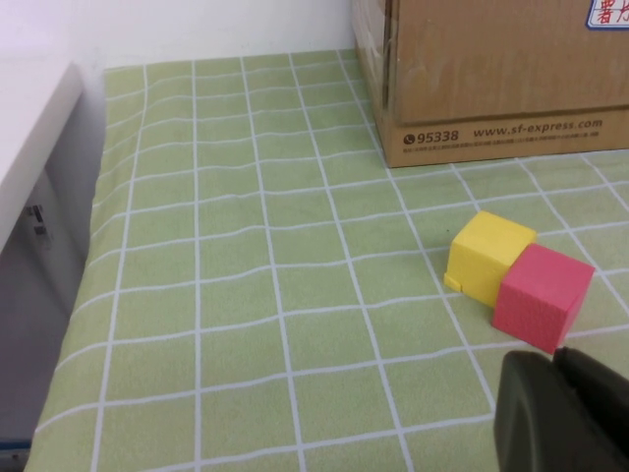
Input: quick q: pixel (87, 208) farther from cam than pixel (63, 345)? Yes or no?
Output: Yes
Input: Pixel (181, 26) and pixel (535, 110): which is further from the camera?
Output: Pixel (181, 26)
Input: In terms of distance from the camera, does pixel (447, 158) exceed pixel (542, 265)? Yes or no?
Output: Yes
